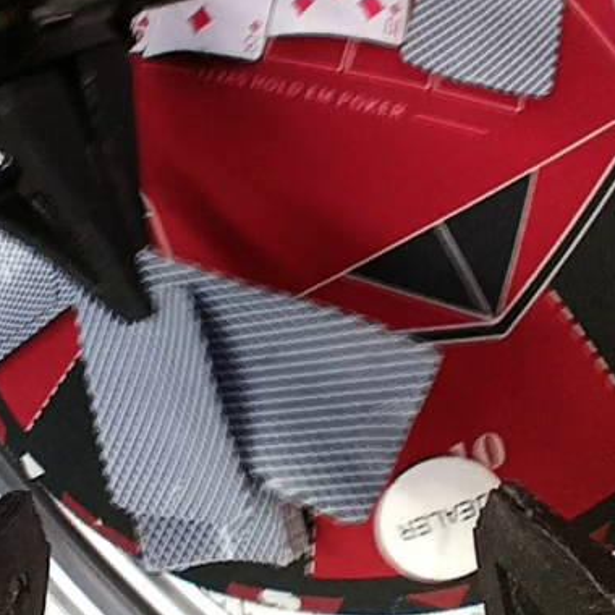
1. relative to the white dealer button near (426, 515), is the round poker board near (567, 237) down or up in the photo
up
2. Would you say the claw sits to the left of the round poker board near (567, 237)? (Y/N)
Y
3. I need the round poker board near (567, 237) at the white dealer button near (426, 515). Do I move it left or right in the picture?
left
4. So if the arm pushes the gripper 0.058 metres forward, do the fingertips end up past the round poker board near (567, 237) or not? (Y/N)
N
